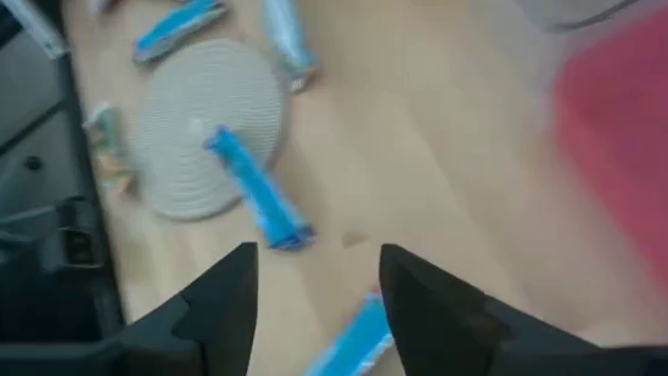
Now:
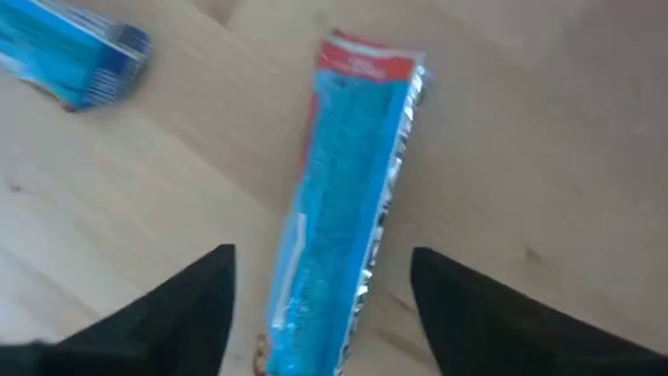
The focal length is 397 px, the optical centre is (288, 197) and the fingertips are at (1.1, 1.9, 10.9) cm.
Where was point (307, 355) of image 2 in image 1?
out of view
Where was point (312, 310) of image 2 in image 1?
out of view
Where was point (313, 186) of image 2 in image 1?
[337, 344]
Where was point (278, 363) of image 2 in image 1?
out of view
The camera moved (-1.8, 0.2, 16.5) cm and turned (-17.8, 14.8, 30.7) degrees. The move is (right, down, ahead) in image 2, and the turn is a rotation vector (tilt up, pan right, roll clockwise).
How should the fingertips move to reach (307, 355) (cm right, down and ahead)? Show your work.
Same point in image 1: out of view, so can't triangulate
Depth by eye ≈ 12.3 cm
Right of the camera = (x - centre x) · depth / focal length = (307 - 288) · 12.3 / 397 = 0.6 cm
Down from the camera = (y - centre y) · depth / focal length = (355 - 197) · 12.3 / 397 = 4.9 cm
Offset = (right, down, depth) - fingertips = (0.6, 4.9, 12.3) - (1.1, 1.9, 10.9) = (-0.5, 3.0, 1.4) cm
Between the fingers? no
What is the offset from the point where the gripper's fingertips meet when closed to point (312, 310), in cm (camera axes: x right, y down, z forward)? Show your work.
Same point in image 1: out of view, so can't triangulate
Depth by eye ≈ 12.0 cm
Right of the camera = (x - centre x) · depth / focal length = (312 - 288) · 12.0 / 397 = 0.7 cm
Down from the camera = (y - centre y) · depth / focal length = (310 - 197) · 12.0 / 397 = 3.4 cm
Offset = (right, down, depth) - fingertips = (0.7, 3.4, 12.0) - (1.1, 1.9, 10.9) = (-0.4, 1.5, 1.1) cm
Between the fingers? no
